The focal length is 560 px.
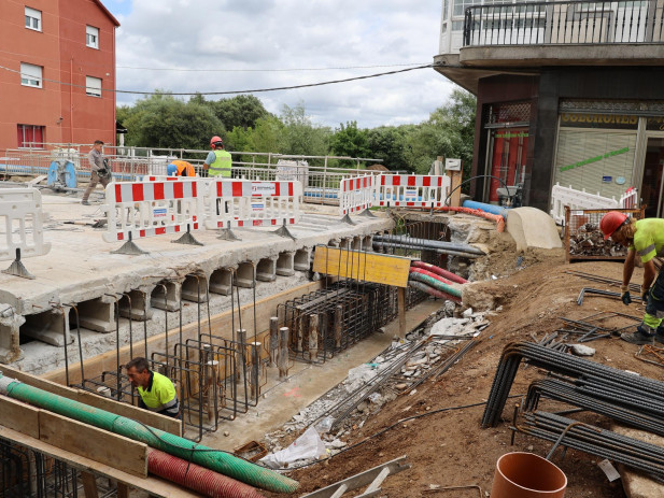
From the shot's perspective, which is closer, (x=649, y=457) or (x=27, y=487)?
(x=649, y=457)

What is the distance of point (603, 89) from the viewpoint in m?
14.9

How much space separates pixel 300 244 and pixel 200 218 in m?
2.71

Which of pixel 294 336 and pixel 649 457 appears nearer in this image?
pixel 649 457

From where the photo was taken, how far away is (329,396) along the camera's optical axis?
32.6 feet

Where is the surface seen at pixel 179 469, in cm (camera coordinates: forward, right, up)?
(449, -122, -176)

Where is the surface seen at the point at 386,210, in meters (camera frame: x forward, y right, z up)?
(17.14, 1.70, 1.20)

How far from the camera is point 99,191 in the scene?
18786 mm

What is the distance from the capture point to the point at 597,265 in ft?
34.9

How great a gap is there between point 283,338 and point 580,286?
5376mm

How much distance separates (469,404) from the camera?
537 centimetres

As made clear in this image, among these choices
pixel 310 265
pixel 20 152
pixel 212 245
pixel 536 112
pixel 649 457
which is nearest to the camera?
pixel 649 457

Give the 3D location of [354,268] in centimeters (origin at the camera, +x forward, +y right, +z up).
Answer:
(1281, 53, -45)

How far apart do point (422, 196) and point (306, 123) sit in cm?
3563

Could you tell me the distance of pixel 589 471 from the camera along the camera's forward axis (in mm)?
3951

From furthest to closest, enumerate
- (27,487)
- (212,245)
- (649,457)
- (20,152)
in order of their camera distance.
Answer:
(20,152) > (212,245) > (27,487) > (649,457)

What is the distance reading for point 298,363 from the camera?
11754 millimetres

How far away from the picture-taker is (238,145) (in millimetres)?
54242

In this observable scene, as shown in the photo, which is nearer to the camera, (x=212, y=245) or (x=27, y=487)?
(x=27, y=487)

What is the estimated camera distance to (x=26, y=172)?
22229 mm

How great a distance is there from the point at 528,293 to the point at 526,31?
896 centimetres

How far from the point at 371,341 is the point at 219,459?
29.9ft

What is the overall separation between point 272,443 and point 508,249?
27.5 ft
